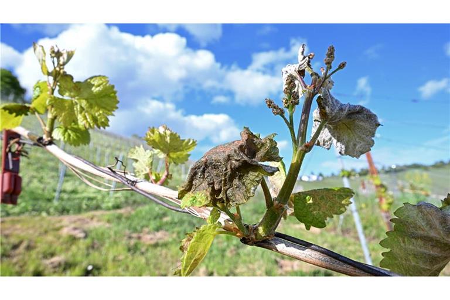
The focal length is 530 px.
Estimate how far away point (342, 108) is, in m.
0.399
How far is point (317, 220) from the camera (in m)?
0.445
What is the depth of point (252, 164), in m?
0.351
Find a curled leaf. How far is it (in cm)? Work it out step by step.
Location: (231, 171)
Edge pixels: (179, 198), (275, 144)
Span in pixels = √((275 − 179)² + (198 − 144)²) = 110 px
Actual span ≈ 7.5 cm
Distance from the camera = focal length × actual span ÷ span in pixels = 530 × 7.5 ÷ 110 = 36.1 cm
